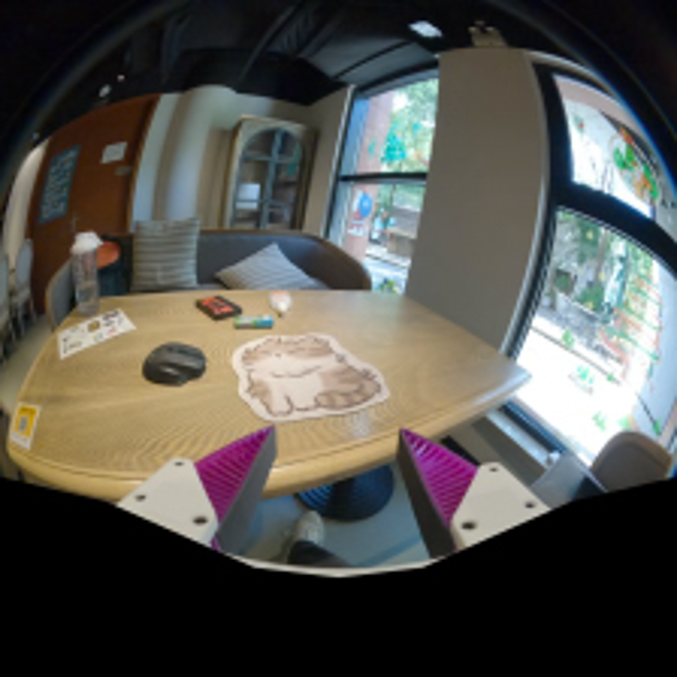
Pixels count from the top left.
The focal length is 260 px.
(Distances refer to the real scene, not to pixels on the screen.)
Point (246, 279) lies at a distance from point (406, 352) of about 1088 millimeters.
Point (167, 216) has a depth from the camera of 2073 millimeters.
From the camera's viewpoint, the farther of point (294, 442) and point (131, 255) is point (131, 255).
